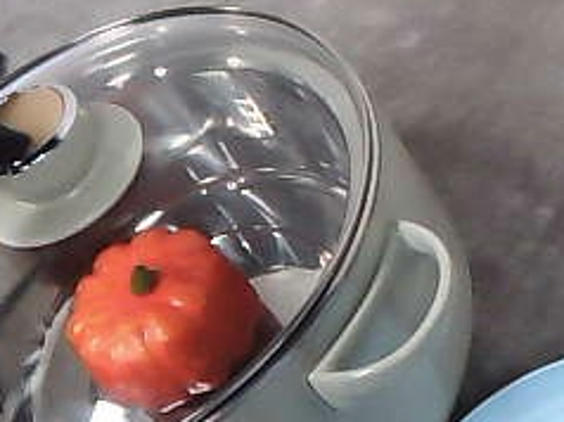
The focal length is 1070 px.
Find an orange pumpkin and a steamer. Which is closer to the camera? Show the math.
Orange pumpkin: pixel (164, 314), depth ≈ 44.7 cm
Steamer: pixel (233, 401), depth ≈ 36.2 cm
Compare the depths: 36.2 < 44.7
Answer: steamer
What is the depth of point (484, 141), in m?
0.581
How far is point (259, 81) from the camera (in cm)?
49.2
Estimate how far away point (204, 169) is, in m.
0.537
